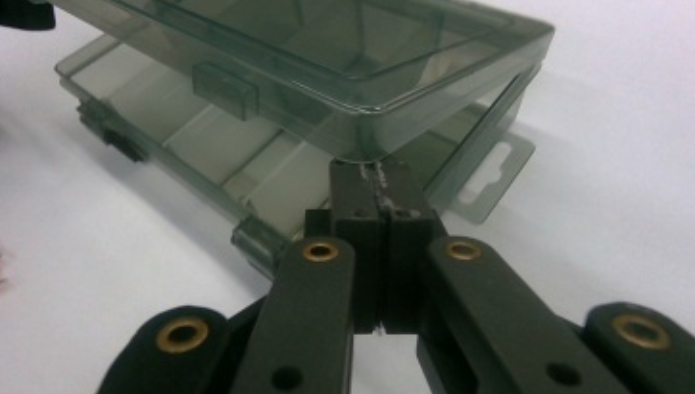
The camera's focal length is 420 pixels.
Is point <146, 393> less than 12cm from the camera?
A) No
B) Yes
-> B
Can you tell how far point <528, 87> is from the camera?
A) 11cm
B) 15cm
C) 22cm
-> C
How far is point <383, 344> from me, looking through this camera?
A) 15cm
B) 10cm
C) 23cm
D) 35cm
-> A
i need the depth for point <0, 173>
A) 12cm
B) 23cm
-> B
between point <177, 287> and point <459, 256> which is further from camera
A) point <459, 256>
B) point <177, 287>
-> B
